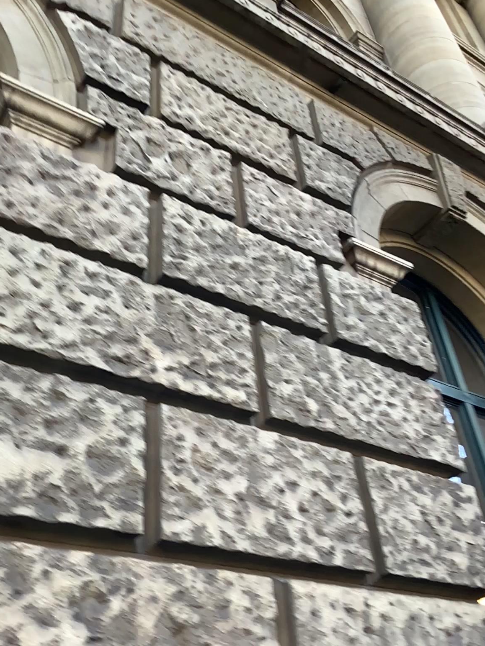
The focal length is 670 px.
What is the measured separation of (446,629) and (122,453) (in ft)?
4.23

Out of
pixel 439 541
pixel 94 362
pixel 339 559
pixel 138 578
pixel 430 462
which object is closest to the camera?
pixel 138 578

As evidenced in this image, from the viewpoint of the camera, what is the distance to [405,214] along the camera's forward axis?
15.4 ft

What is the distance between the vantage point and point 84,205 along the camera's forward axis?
2.48m

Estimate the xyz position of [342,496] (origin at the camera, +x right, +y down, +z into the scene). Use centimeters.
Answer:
(36, 63, 244)

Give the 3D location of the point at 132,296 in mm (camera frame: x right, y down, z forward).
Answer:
(-394, -96, 2378)

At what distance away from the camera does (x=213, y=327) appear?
2534 millimetres

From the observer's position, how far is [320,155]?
388 centimetres

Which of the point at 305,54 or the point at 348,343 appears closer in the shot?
the point at 348,343

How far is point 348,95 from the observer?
15.5 feet

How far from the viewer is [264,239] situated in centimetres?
306

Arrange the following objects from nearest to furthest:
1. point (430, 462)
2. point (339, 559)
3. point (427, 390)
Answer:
point (339, 559) → point (430, 462) → point (427, 390)

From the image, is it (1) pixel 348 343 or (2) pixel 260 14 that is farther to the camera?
(2) pixel 260 14

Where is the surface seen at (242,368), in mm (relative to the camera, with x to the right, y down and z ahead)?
(-2, 169, 2502)

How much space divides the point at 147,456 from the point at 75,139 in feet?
4.68

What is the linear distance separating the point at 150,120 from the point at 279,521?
6.27ft

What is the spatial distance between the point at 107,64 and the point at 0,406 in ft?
6.43

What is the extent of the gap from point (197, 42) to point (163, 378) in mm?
2410

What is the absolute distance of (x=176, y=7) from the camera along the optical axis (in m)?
3.92

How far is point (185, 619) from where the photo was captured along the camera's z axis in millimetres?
1829

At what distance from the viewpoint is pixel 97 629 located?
1.67 metres

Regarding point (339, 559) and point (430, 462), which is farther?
point (430, 462)

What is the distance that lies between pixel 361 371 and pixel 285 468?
0.75 meters
